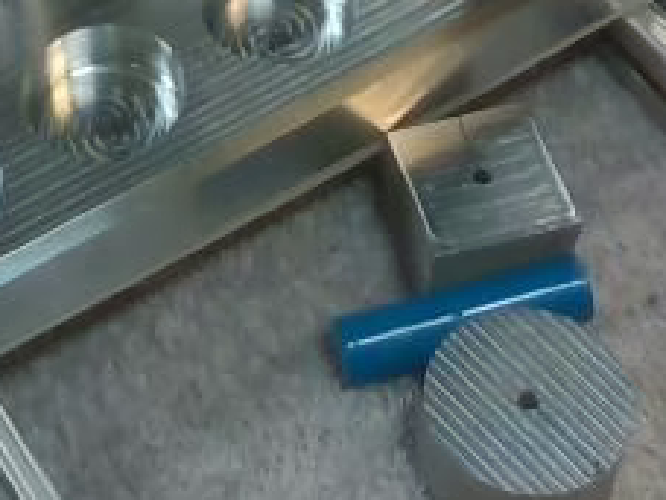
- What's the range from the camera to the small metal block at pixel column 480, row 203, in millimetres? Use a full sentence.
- From the viewpoint of this photo, the small metal block at pixel column 480, row 203 is 450 millimetres away.
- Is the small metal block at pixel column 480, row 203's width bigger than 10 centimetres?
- no
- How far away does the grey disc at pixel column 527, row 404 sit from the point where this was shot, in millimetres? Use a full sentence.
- From where the picture was taken, the grey disc at pixel column 527, row 404 is about 426 millimetres away.
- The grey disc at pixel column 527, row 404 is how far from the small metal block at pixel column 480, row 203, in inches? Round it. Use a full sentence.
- The grey disc at pixel column 527, row 404 lies at a distance from the small metal block at pixel column 480, row 203 of about 2 inches.
